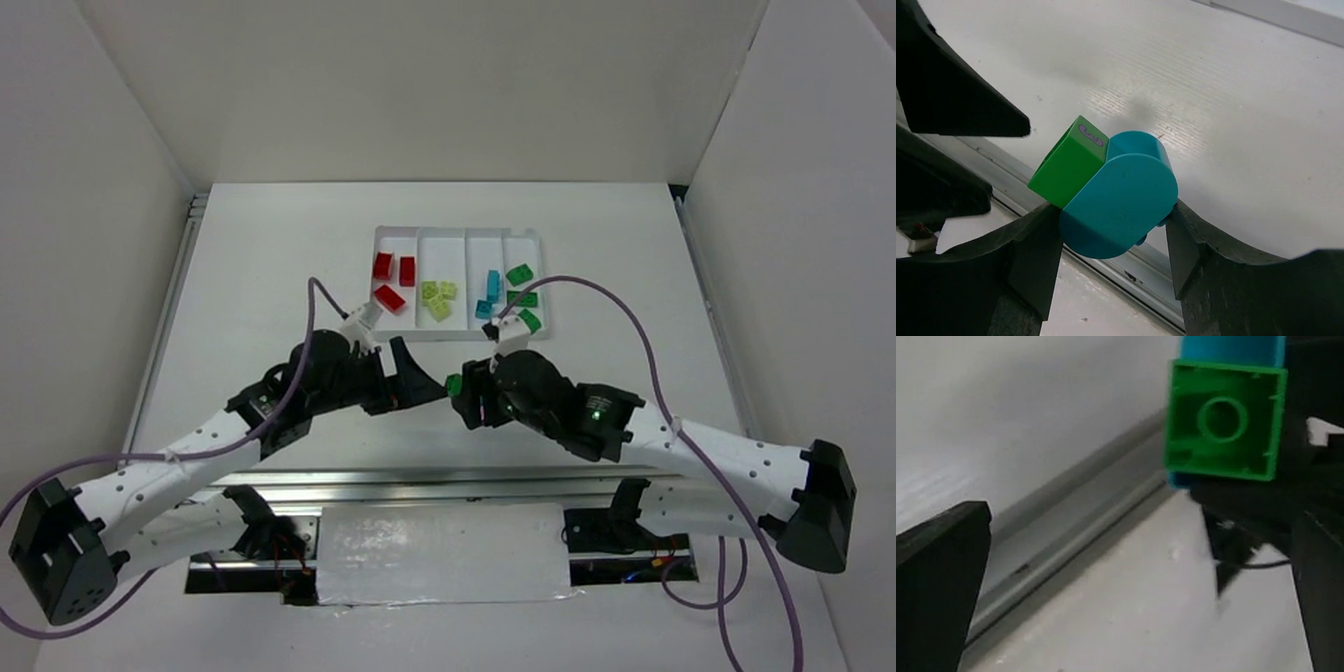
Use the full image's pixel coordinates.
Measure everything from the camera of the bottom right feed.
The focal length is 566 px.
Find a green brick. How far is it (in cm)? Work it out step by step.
Location: (1227, 421)
Edges: (1219, 476), (1228, 365)
Size in pixels = √((1228 − 1219)² + (476 − 365)²) = 111 px
Actual size ≈ 3.1 cm
Depth = focal length × actual size / size in pixels = 566 × 3.1 / 111 = 15.8 cm
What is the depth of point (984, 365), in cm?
30.4
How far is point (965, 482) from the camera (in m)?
0.301
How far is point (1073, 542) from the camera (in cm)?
37.9
